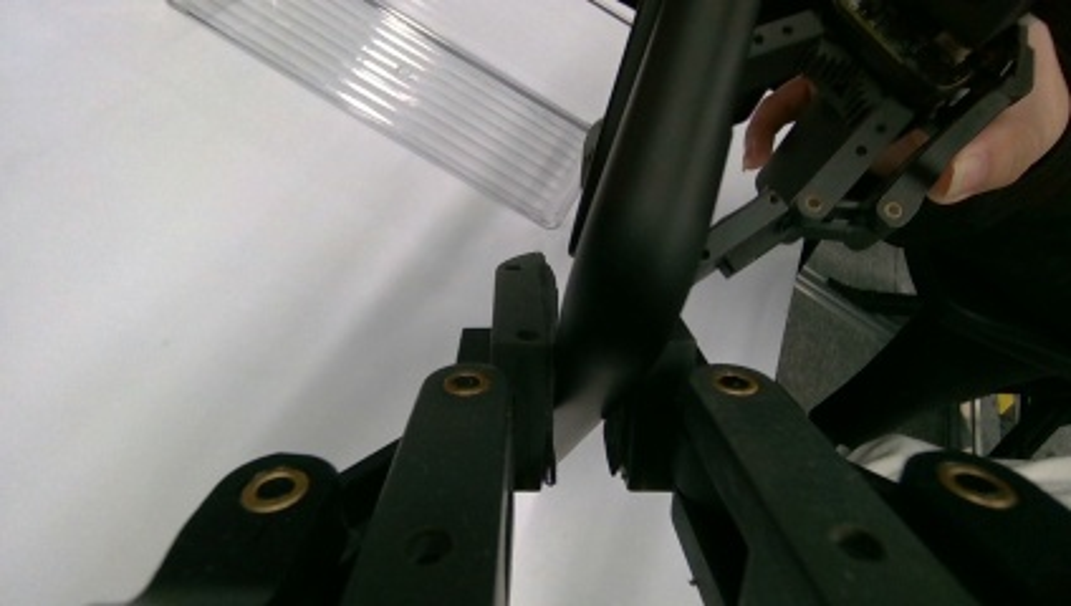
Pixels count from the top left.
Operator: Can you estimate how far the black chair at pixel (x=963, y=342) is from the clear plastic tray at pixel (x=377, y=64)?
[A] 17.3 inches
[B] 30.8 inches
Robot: [A]
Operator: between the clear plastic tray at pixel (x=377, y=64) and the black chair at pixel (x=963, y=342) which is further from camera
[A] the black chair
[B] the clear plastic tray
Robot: [A]
